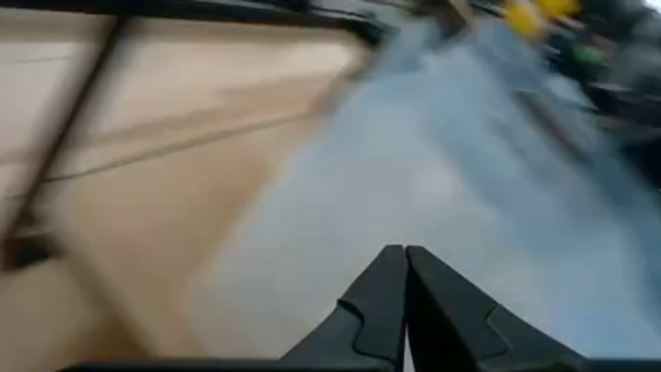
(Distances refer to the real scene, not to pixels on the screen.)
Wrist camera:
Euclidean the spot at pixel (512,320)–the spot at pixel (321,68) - 43 cm.
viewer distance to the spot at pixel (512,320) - 7 cm.
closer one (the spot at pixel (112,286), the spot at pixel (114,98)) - The spot at pixel (112,286).
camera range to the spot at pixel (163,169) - 20 cm.
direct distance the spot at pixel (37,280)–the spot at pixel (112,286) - 5 cm.
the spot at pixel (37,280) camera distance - 19 cm.
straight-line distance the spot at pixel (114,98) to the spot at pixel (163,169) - 10 cm.
